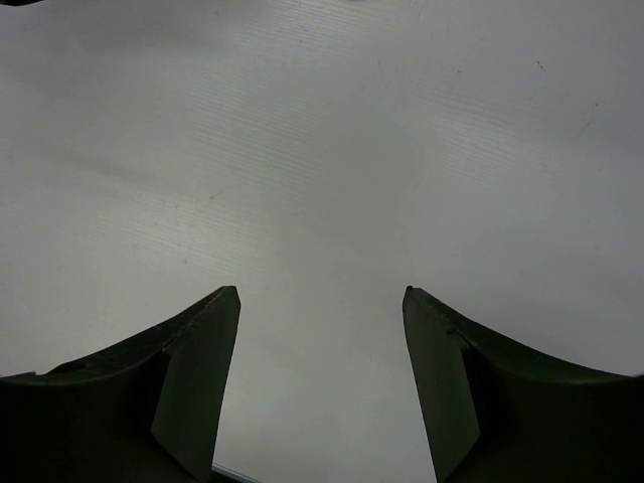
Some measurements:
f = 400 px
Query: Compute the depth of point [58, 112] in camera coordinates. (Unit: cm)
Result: 34.3
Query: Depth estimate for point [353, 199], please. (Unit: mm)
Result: 316
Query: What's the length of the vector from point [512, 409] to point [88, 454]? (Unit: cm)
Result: 6.7
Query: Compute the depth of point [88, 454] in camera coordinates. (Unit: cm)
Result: 6.0
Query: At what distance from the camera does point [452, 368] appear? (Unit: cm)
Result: 9.3
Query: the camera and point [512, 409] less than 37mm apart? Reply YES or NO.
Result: NO
